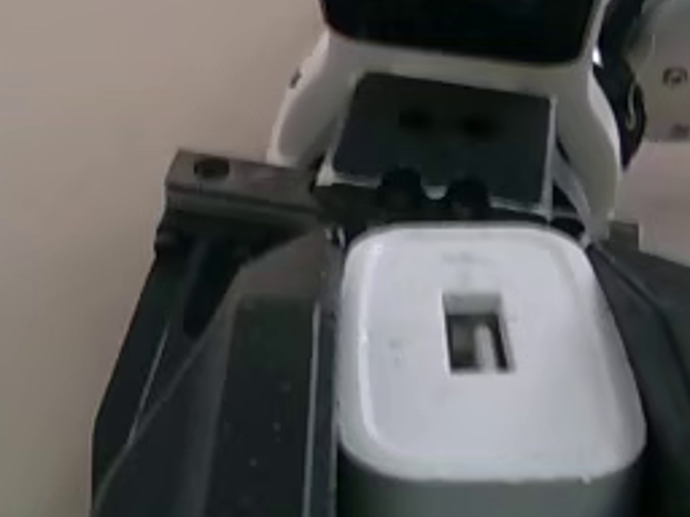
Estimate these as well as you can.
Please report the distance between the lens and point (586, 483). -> 6.9cm
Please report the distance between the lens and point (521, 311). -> 8.4cm
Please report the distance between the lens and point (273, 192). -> 17.6cm
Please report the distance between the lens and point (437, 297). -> 8.6cm
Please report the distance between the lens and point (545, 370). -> 7.8cm
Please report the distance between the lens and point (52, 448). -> 20.2cm
